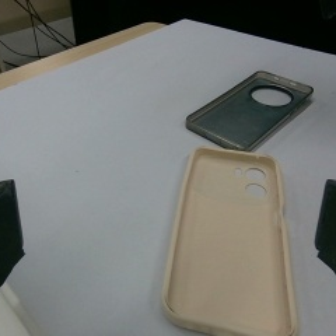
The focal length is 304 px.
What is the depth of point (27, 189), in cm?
27.6
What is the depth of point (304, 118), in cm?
36.1
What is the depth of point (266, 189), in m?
0.276
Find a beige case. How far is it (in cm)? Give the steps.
Location: (229, 244)
Endpoints: (171, 241), (287, 241)
Size in pixels = 287 − 171 = 116 px
Actual size ≈ 8.8 cm
Distance from the camera = focal length × actual size ÷ size in pixels = 304 × 8.8 ÷ 116 = 23.1 cm
